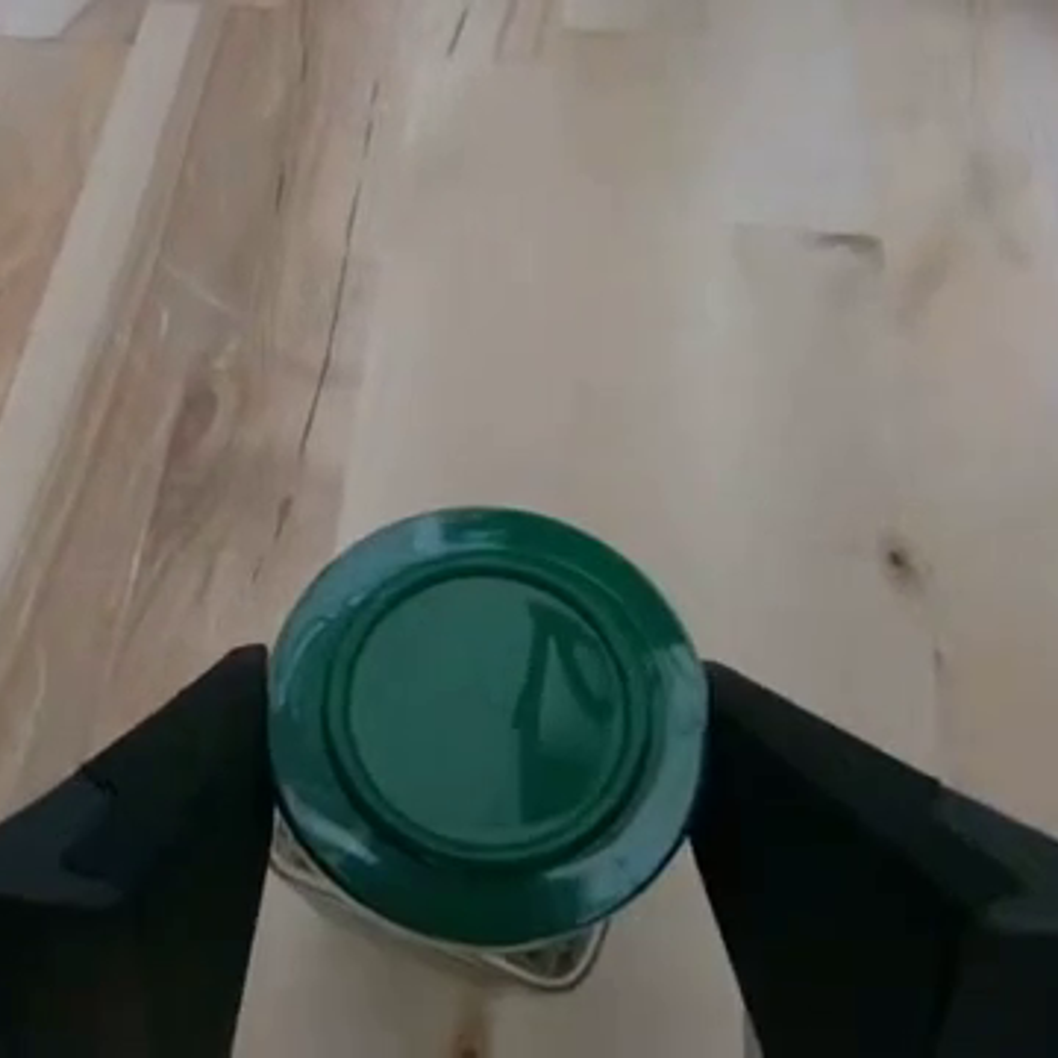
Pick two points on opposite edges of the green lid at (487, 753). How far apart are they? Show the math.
Actual size ≈ 4.3 cm
Edges: (487, 509), (487, 944)
Size in pixels = 944 − 509 = 435 px
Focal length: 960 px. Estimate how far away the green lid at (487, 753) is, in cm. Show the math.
Distance = focal length × actual size / size in pixels = 960 × 4.3 / 435 = 9.5 cm
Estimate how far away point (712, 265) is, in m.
0.25
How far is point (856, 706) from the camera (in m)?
0.20
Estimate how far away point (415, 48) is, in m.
0.29
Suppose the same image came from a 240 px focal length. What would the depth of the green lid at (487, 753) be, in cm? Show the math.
Distance = focal length × actual size / size in pixels = 240 × 4.3 / 435 = 2.4 cm
